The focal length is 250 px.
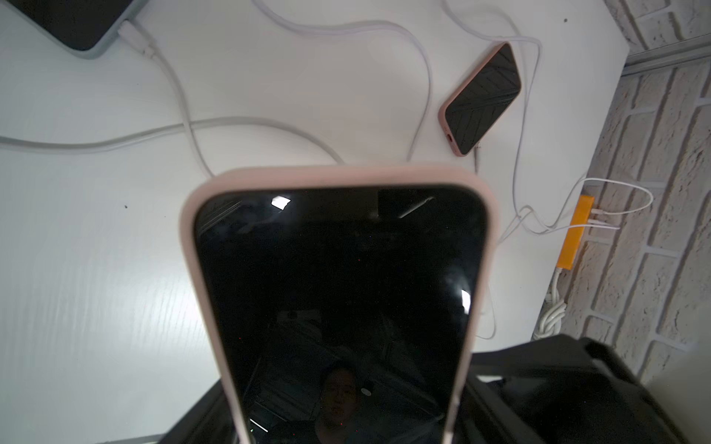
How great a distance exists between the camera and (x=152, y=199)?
0.692 ft

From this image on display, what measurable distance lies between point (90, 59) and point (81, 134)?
1.98 inches

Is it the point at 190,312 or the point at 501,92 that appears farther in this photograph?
the point at 501,92

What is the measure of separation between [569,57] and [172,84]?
0.59m

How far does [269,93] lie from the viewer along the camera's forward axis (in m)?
0.23

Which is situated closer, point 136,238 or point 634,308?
point 136,238

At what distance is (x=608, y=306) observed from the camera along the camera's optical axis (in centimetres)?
50.6

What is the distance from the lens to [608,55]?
478 mm

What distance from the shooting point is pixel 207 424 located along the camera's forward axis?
2.76 inches

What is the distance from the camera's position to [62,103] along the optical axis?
0.581ft

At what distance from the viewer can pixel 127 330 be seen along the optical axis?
0.22 metres

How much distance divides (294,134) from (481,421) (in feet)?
0.81

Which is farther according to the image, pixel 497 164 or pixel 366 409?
pixel 497 164

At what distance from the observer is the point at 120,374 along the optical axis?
22.5 centimetres

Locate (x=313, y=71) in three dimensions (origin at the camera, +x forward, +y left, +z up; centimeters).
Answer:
(24.9, 3.8, 14.6)

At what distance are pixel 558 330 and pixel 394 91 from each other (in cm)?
59.7

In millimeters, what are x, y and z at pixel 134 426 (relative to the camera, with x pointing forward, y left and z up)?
(238, 208, -179)
